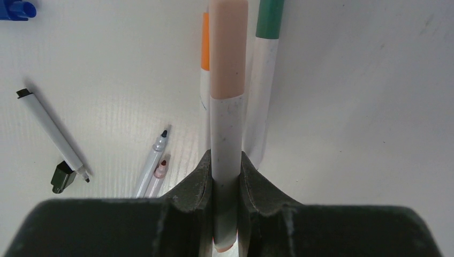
Is a rightward sweep from the image centre the one that risks meeting the small black plastic cap at (63, 176)?
A: no
B: yes
A

With x increasing rightward, is the step dx from the image centre to the small black plastic cap at (63, 176) positive?
A: no
B: yes
A

